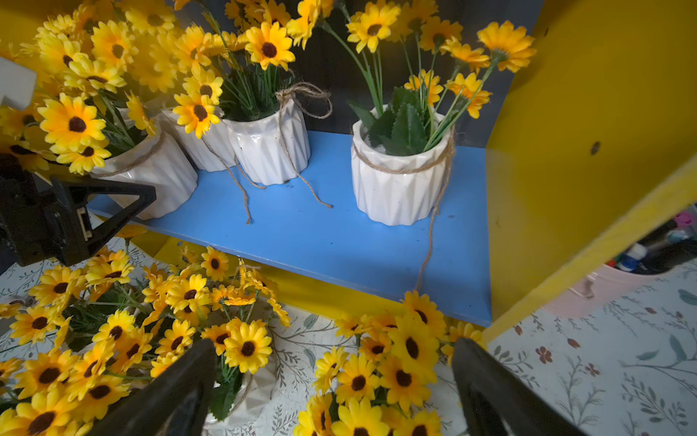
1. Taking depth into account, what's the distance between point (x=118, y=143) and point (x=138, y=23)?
4.3 inches.
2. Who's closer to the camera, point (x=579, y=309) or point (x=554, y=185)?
Point (x=554, y=185).
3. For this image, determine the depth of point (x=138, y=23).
9.1 inches.
